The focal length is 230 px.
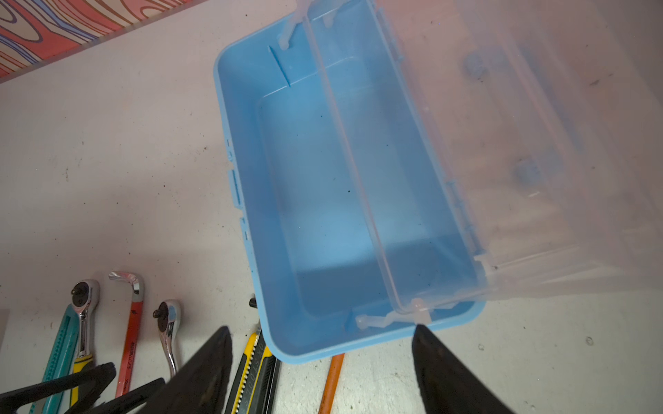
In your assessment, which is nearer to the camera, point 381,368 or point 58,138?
point 381,368

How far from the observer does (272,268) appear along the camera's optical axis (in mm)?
205

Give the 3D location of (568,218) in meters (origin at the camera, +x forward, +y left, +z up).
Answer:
(0.197, -0.214, -0.009)

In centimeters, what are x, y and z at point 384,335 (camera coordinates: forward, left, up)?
(15.0, -4.3, -7.9)

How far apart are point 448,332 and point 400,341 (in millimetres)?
43

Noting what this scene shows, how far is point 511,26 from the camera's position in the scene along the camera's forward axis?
23.3cm

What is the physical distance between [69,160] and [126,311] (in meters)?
0.251

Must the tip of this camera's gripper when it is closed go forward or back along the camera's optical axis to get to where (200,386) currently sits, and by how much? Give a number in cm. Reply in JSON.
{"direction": "back", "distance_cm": 2.4}

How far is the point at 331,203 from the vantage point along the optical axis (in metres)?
0.246

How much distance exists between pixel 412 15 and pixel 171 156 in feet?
1.108

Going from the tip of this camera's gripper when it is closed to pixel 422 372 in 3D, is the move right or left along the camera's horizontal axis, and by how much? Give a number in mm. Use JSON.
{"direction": "right", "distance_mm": 40}

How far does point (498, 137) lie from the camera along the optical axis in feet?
0.722

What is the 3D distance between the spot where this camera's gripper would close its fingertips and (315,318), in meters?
0.146

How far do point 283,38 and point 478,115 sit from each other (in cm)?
20.3

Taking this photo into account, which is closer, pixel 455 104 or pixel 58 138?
pixel 455 104

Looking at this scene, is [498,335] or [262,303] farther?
[498,335]

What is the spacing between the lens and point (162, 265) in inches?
11.31

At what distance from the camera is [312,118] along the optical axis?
0.880 ft

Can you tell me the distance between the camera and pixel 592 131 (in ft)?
0.666

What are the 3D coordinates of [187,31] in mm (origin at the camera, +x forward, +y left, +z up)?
(342, 193, 243)

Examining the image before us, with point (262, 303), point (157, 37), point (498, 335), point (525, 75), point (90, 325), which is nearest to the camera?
point (262, 303)

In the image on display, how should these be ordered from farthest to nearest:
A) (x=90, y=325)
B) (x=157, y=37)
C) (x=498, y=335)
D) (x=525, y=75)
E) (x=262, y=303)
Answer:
1. (x=157, y=37)
2. (x=90, y=325)
3. (x=525, y=75)
4. (x=498, y=335)
5. (x=262, y=303)

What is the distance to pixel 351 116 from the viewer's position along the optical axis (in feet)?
0.844

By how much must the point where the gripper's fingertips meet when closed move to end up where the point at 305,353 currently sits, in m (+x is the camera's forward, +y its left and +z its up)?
(0.067, 0.008, -0.046)

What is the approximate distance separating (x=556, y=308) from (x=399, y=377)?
141 millimetres

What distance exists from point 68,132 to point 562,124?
644mm

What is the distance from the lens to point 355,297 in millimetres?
226
